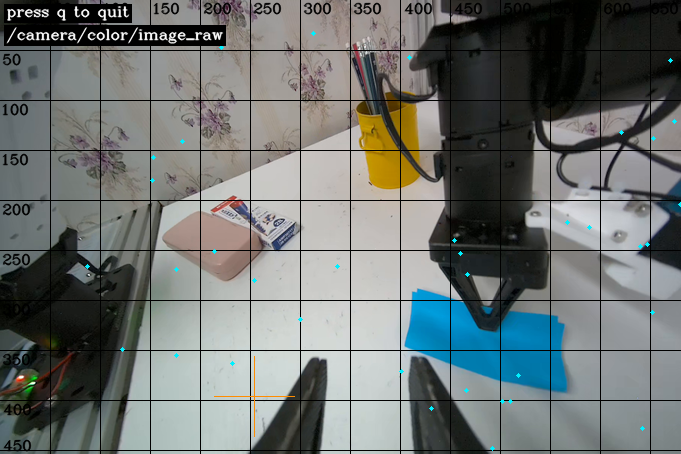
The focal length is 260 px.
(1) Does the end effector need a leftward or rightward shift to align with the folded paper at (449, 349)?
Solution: Right
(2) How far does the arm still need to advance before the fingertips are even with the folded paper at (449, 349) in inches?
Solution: 3.7 in
